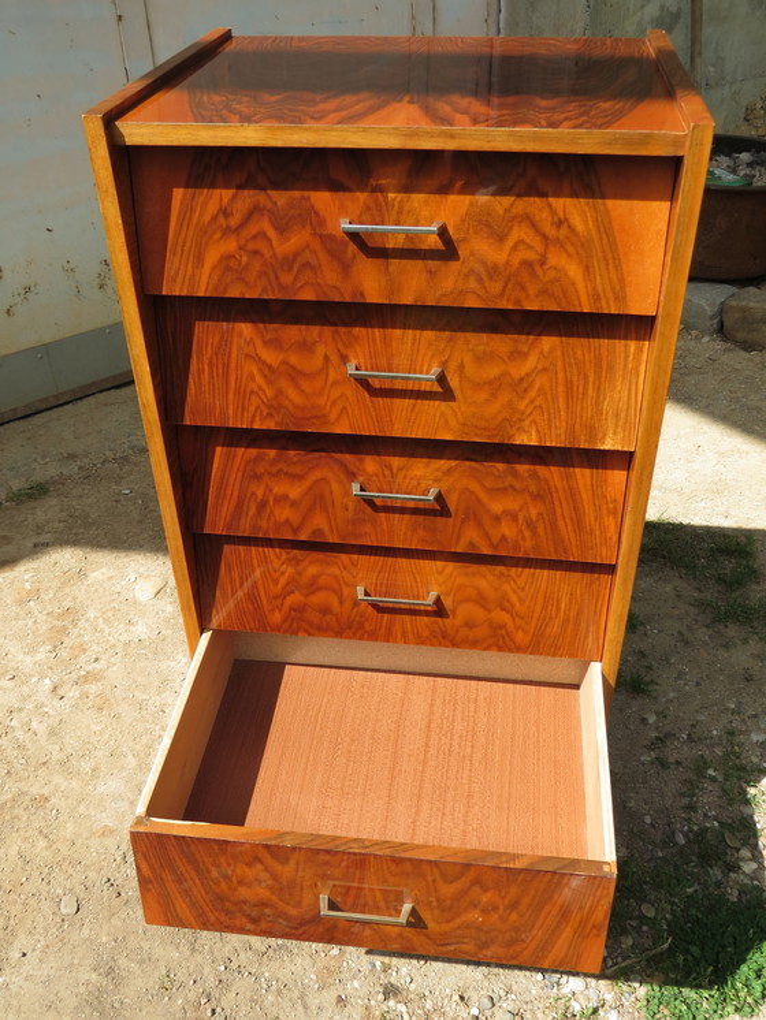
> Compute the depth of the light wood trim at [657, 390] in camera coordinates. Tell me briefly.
5 ft or so.
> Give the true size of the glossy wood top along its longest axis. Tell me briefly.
2 ft, roughly.
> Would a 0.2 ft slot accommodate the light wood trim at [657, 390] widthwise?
yes
